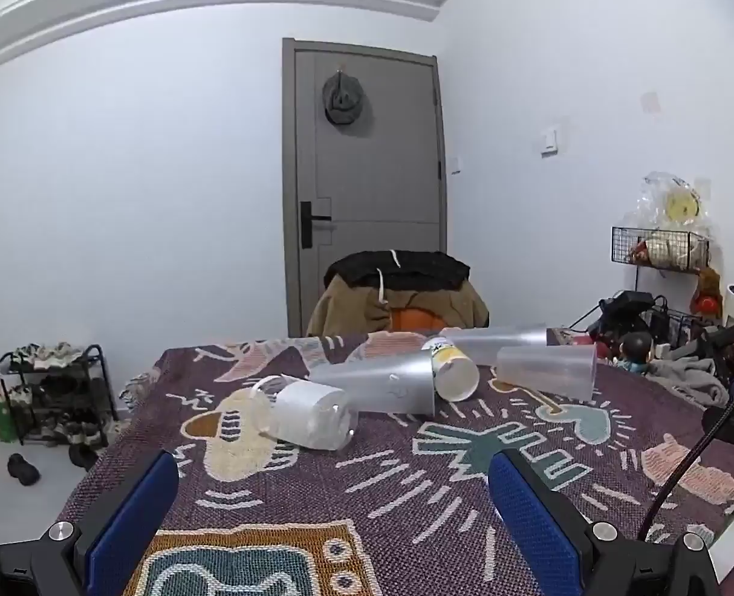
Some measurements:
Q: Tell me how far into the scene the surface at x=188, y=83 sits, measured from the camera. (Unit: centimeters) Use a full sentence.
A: The camera is separated from the surface at x=188, y=83 by 152.7 centimeters.
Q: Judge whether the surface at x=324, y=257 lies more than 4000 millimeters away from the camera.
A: no
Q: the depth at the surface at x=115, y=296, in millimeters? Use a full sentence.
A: The z-distance from the camera to the surface at x=115, y=296 is 1575 millimeters.
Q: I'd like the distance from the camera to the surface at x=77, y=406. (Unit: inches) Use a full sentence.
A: In this image, the depth of the surface at x=77, y=406 is roughly 54.7 inches.
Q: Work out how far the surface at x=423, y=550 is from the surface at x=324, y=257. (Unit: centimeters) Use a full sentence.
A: Between the surface at x=423, y=550 and the surface at x=324, y=257, the distance is 173.4 centimeters.
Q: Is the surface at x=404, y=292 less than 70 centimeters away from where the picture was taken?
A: no
